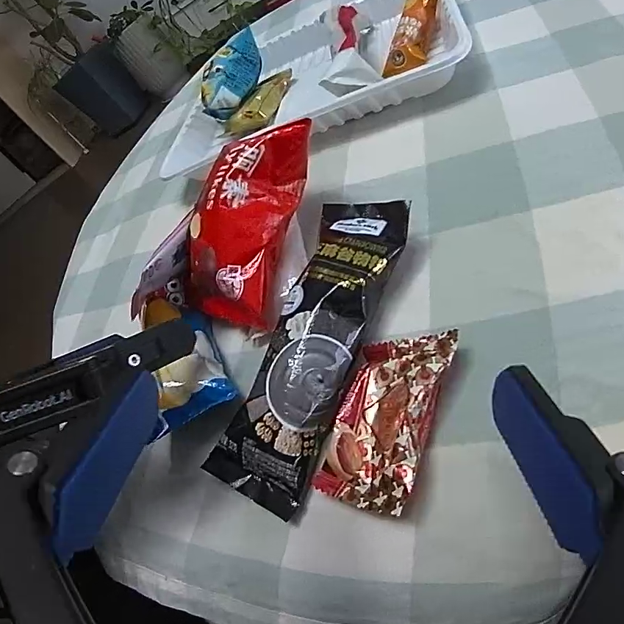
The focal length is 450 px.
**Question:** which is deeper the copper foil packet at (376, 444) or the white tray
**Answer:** The white tray.

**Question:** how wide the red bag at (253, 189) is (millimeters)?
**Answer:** 53 mm.

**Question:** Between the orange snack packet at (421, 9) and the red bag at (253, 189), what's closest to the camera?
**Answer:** The red bag.

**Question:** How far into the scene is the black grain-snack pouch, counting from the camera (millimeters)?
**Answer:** 173 mm.

